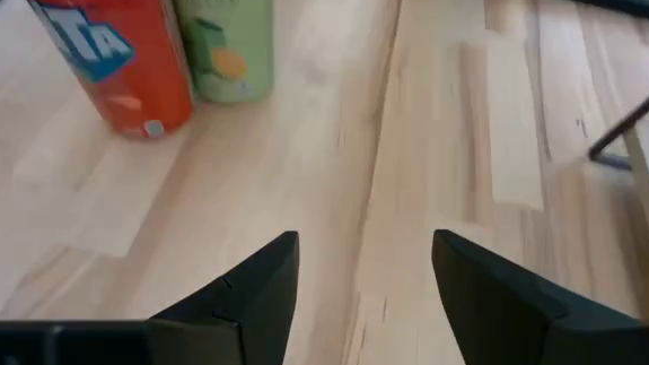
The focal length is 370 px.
[request] what depth is the surface at [506, 231] at
Give it in millimetres. Roughly is fine. Number only.
[reply] 261
[request] what depth is the surface at [524, 233] at
Give it in millimetres. Roughly is fine. Number only.
[reply] 261
[request] what depth is the surface at [277, 95] at
Give it in millimetres. Roughly is fine. Number only.
[reply] 301
